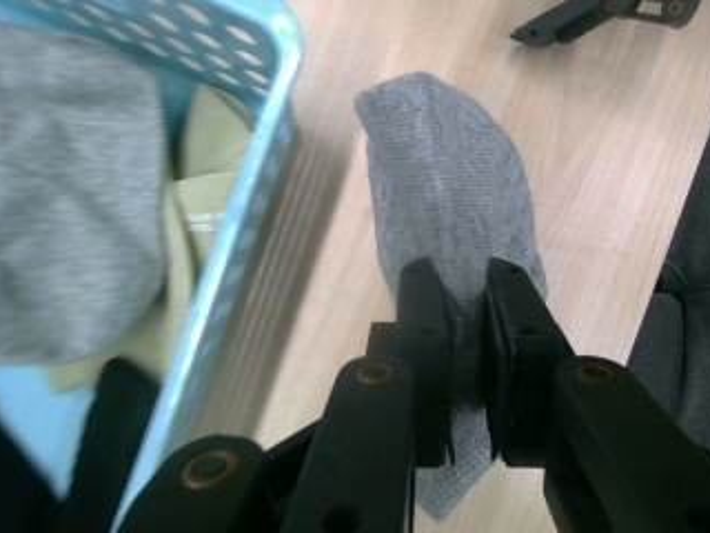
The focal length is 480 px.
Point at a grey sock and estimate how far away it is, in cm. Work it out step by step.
Pixel: (52, 214)
Edges: (53, 34), (53, 360)
Size in pixels = 360 - 34 = 326 px
Real size ≈ 11.9 cm
Depth = focal length × real size / size in pixels = 480 × 11.9 / 326 = 17.5 cm
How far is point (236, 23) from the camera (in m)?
0.146
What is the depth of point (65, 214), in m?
0.181
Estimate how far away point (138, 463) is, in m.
0.140
